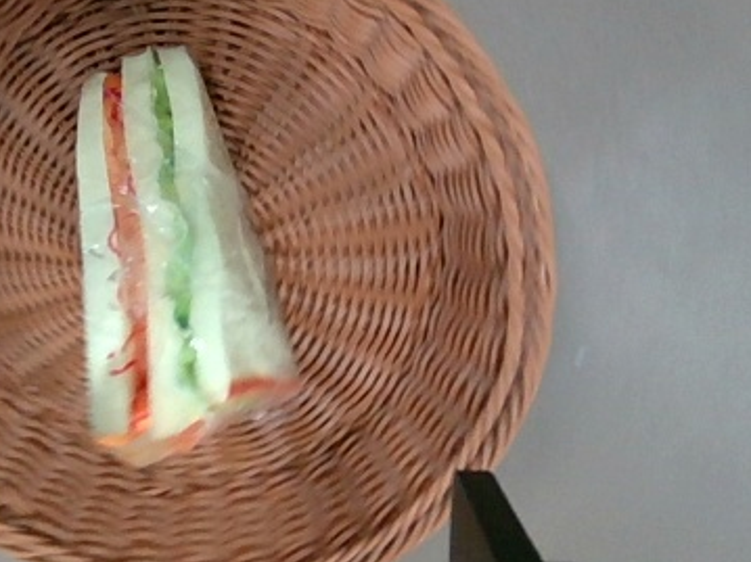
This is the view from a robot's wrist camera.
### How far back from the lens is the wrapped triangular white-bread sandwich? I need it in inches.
10.5 inches

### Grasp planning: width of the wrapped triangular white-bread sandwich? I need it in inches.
2.4 inches

